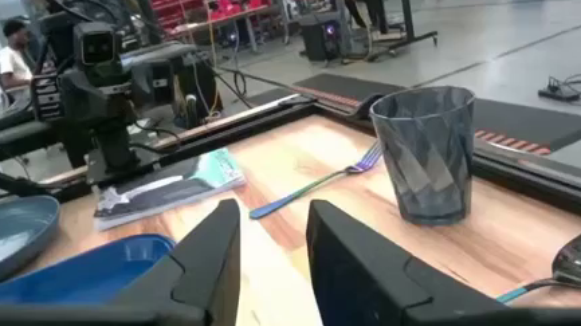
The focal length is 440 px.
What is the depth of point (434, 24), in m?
5.05
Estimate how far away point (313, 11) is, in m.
5.03
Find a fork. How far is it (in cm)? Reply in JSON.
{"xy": [369, 158], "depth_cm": 58.3}
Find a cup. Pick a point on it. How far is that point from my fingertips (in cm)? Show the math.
Where the fingertips would meet: at (277, 222), depth ≈ 10.9 cm
Cup: at (432, 157), depth ≈ 38.0 cm
Ahead = object depth - fingertip depth = 38.0 - 10.9 = 27.1 cm
Right of the fingertips ≈ 16.2 cm
Down from the fingertips ≈ -1.0 cm
Straight-line distance = √(ahead² + right² + down²) = √(27.1² + 16.2² + (-1.0)²) = 31.6 cm
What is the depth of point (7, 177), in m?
0.70
